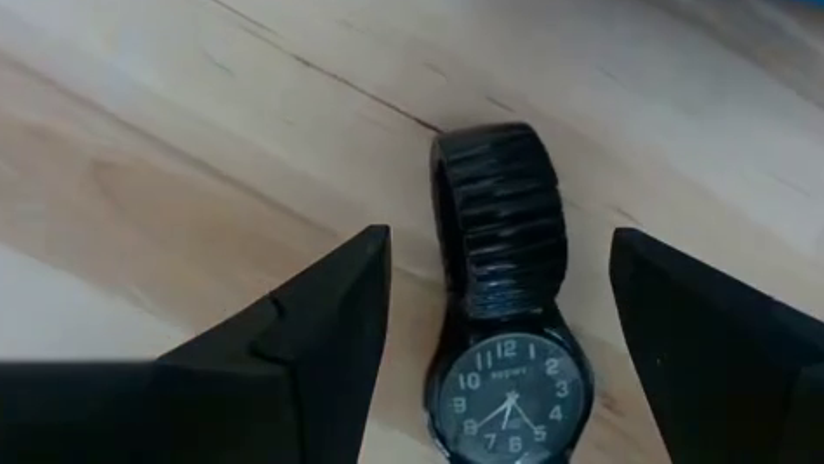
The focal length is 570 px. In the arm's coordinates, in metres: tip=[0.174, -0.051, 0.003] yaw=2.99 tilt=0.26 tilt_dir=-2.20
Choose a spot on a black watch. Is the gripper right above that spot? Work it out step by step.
Black watch: at (492, 298)
Spot straight below the gripper: (506, 252)
Gap right in the picture ≈ -0.003 m
Gap up in the picture ≈ -0.010 m
Picture right, in the arm's axes = (cos(yaw), sin(yaw)) = (cos(2.99), sin(2.99)) = (-0.989, 0.151)
Picture up, in the arm's axes = (-sin(yaw), cos(yaw)) = (-0.151, -0.989)
Move = gap right × picture right + gap up × picture up = -0.003 × (-0.989, 0.151) + (-0.010) × (-0.151, -0.989) = (0.004, 0.009) m
Goal = tip + move = (0.174, -0.051) + (0.004, 0.009) = (0.178, -0.042) m
Length of the move = √(0.004² + 0.009²) = 0.010 m
Lined up (within 0.02 m)? 0.010 < 0.02, so yes
